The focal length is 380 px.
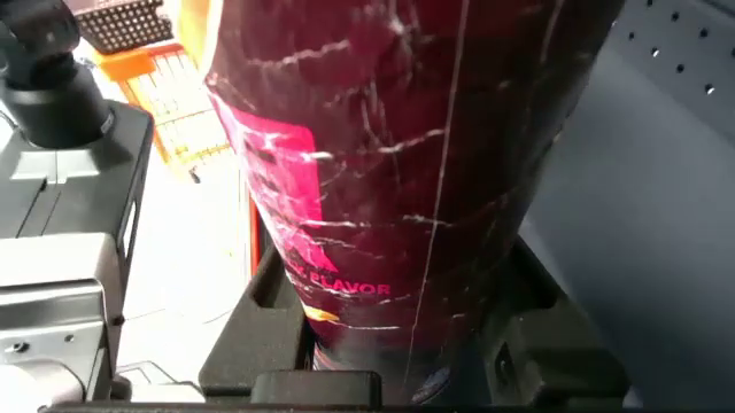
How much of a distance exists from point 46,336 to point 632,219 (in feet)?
1.386

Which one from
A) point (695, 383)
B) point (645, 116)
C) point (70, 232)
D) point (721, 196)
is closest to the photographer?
point (695, 383)

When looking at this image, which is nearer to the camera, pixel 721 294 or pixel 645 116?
pixel 721 294

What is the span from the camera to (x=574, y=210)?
8.87 inches

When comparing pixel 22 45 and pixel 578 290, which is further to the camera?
pixel 22 45

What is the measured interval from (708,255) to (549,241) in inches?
3.08

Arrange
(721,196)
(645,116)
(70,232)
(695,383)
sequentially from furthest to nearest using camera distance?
(70,232), (645,116), (721,196), (695,383)

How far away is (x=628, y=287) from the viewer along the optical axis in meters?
0.191

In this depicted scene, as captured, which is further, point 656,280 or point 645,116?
point 645,116

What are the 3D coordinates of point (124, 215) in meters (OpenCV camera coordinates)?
(-0.243, 0.010, 0.379)

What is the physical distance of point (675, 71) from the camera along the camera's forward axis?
0.266m

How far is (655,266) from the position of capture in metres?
0.196

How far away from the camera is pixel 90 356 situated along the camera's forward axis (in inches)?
11.54

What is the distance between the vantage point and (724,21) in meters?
0.233

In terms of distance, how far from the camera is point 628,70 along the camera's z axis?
301 mm

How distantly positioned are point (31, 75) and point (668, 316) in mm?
501

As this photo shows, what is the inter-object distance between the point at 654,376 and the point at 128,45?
0.736 metres

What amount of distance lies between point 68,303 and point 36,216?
102 mm

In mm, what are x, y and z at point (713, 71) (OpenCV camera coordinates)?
(227, -87, 242)

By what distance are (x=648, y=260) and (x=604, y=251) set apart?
21 millimetres

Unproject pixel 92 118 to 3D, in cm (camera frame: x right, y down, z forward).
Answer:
(-29.3, -9.3, 40.4)

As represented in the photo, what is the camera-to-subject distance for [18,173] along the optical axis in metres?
0.365

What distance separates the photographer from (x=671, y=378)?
0.165m
